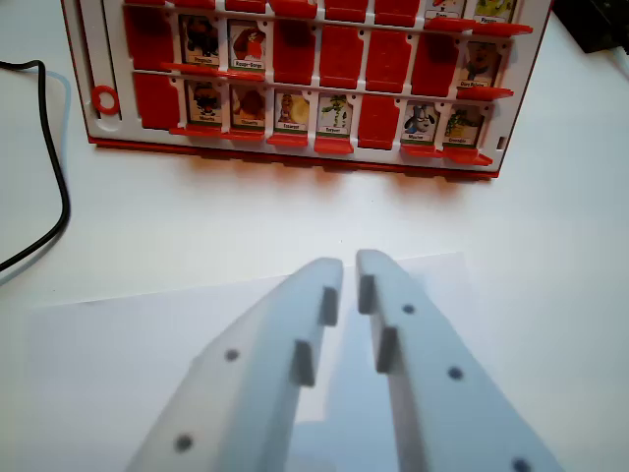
Point x=258, y=129 or point x=237, y=304, which one's closer?
=> point x=237, y=304
Is point x=609, y=429 less than 46cm from the camera? True or false?
=> True.
From the camera's point of view, which is nearer: point x=328, y=410 or point x=588, y=164?
=> point x=328, y=410
